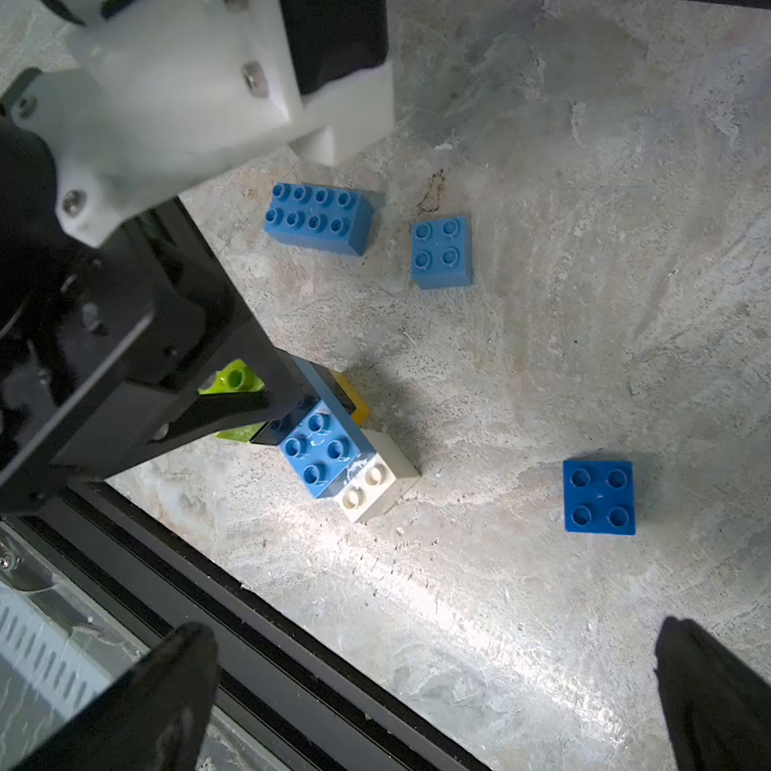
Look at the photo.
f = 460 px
With respect to the fingers, the square blue brick at pixel (596, 482) is located on the right.
Projected onto the approach axis, the distance from the fingertips to the square blue brick at pixel (596, 482) comes to 4.6 inches.
